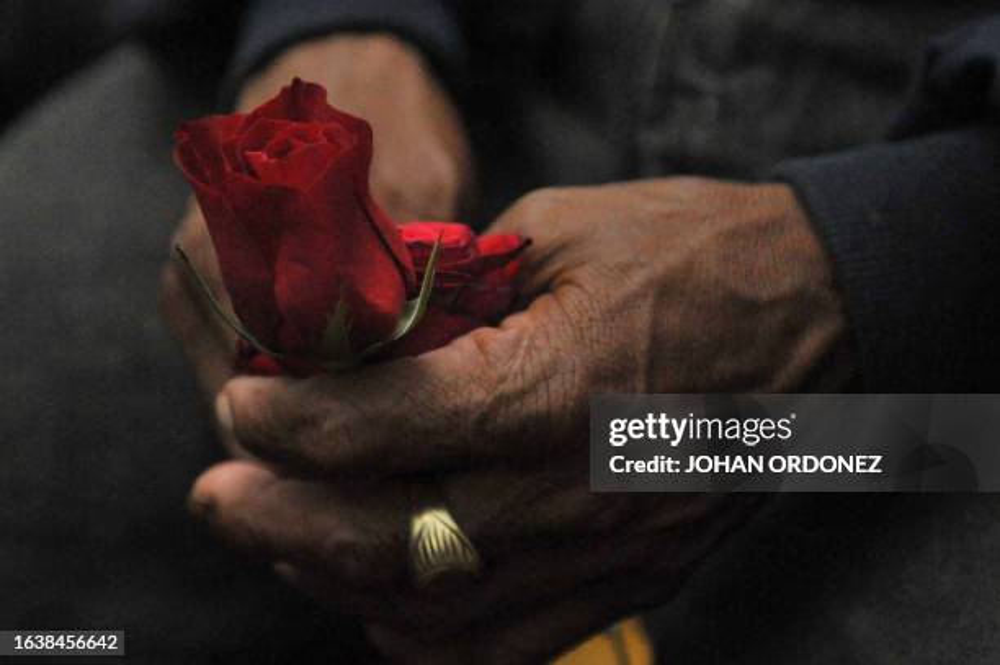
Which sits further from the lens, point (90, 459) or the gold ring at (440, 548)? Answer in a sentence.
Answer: Of the two, the gold ring at (440, 548) and point (90, 459), the farther is point (90, 459).
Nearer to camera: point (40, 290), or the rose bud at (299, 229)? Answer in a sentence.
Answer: Comparing how far point (40, 290) and the rose bud at (299, 229) are from the camera, the nearer is the rose bud at (299, 229).
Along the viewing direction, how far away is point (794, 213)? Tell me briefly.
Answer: Along the camera's viewing axis, point (794, 213) is 0.494 m out.
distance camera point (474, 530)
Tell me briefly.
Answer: In camera coordinates, point (474, 530) has a depth of 0.465 m.
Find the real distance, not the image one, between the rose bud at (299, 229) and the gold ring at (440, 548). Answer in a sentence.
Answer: Going straight from the rose bud at (299, 229) to the gold ring at (440, 548) covers 0.100 m.
